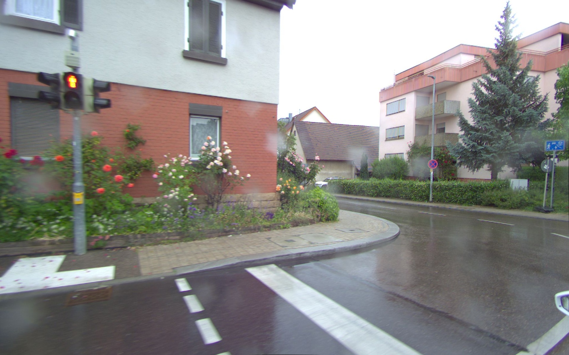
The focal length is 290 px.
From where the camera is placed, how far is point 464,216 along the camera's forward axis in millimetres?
17507

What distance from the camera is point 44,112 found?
21.2 feet

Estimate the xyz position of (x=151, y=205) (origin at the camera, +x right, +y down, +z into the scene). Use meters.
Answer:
(-3.24, 0.59, 7.01)

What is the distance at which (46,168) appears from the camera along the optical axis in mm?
5255

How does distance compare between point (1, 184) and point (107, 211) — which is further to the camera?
point (107, 211)

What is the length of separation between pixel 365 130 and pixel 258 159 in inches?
1558

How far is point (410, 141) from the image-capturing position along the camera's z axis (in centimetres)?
2976

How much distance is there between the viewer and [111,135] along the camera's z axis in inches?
276

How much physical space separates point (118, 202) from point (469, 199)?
59.5 feet

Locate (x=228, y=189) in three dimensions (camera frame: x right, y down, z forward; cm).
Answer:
(-167, 27, 845)

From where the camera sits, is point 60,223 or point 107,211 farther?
point 107,211

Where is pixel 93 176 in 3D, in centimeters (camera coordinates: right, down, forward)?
(-392, -6, 591)

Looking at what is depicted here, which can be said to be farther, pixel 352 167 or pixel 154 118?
pixel 352 167

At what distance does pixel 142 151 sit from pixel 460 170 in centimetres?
2701

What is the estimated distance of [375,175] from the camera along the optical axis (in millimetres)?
30190

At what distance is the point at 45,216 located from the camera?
5572mm

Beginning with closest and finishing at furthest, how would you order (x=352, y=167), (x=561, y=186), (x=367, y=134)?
(x=561, y=186), (x=352, y=167), (x=367, y=134)

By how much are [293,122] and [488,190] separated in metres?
29.3

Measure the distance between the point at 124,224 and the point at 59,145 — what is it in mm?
1865

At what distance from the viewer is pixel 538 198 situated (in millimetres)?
14352

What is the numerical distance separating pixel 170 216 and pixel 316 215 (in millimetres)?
4367

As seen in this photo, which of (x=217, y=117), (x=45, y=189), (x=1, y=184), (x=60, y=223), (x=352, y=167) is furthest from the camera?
(x=352, y=167)

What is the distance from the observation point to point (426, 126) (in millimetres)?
30368
